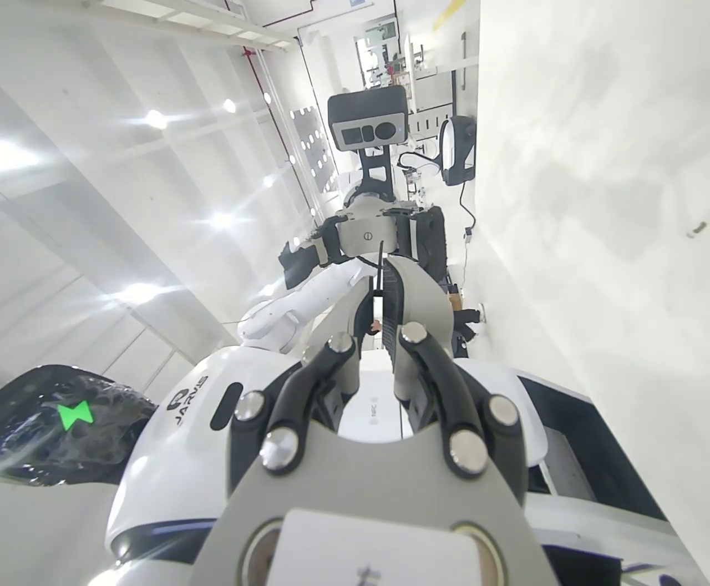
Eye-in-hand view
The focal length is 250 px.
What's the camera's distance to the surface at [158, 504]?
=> 11.9in or so.
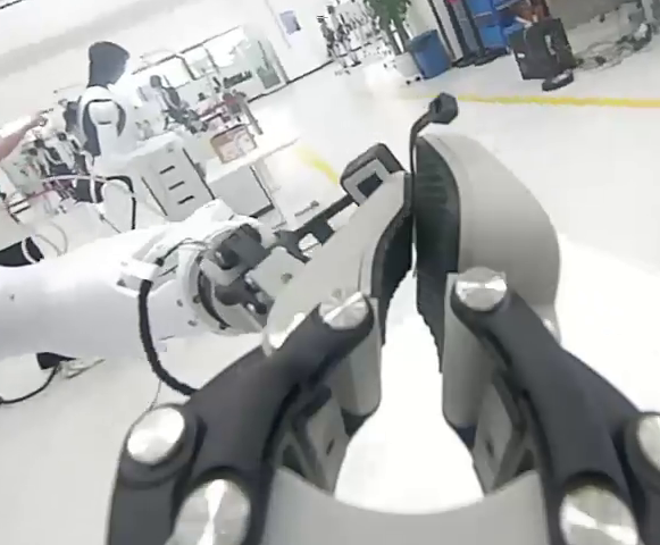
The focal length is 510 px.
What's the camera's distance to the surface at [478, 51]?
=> 179.4in or so.
